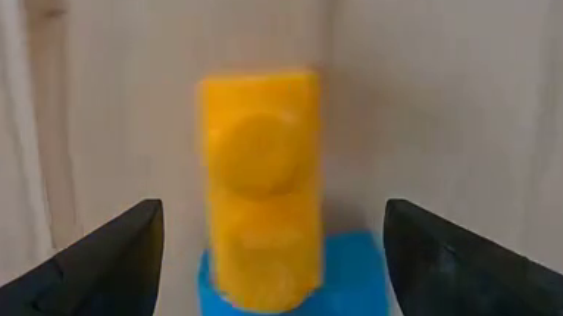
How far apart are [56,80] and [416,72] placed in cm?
12.9

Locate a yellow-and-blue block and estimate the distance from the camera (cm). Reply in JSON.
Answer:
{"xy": [269, 218], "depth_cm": 12.9}

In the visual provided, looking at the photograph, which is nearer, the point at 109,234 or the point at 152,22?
the point at 109,234

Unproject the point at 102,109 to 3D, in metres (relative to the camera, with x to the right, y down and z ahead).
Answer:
(-0.066, -0.018, 0.169)

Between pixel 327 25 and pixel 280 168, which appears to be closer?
pixel 280 168

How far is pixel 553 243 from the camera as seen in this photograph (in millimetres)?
191

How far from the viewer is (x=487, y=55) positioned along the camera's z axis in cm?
17.1

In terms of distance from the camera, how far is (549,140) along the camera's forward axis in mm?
180

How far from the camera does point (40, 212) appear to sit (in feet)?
0.586

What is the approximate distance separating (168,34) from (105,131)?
43mm

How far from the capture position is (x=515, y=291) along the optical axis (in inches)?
2.69

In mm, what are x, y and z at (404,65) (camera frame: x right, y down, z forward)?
(43, -33, 170)

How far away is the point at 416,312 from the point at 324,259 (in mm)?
64

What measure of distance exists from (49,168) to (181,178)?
0.168 ft

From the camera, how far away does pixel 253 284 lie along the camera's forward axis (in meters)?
0.131

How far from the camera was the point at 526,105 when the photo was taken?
176mm

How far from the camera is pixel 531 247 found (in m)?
0.191

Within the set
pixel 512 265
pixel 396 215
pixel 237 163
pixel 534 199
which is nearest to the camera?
pixel 512 265
